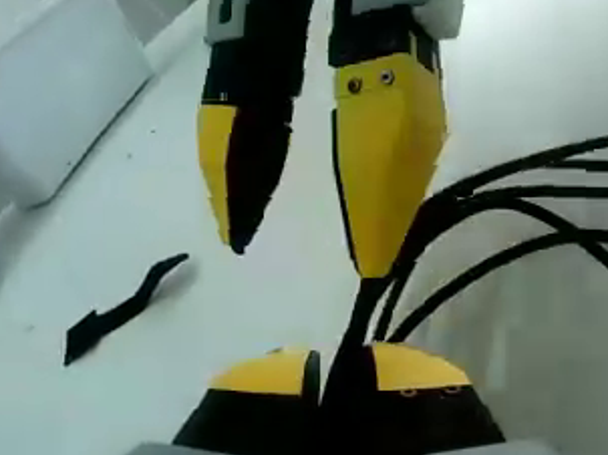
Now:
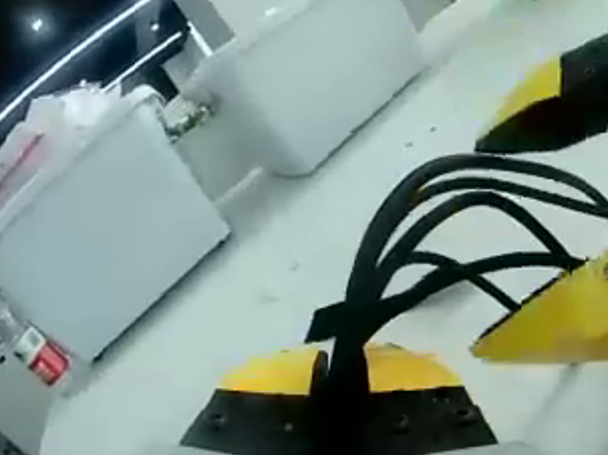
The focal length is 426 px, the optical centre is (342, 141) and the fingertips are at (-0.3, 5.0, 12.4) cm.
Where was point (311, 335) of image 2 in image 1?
[66, 358]
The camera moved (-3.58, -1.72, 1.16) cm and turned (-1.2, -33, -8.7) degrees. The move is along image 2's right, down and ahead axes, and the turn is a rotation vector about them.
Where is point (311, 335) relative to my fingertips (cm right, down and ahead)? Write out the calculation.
Match in image 1: (66, 358)
Lens distortion: too large to triangulate
Estimated depth ≈ 29.8 cm
Right of the camera ≈ -2.4 cm
Down from the camera ≈ 14.7 cm
Offset = (right, down, depth) − fingertips = (-2.4, 14.7, 29.8) − (-0.3, 5.0, 12.4) = (-2.1, 9.7, 17.4) cm
Between the fingers? no
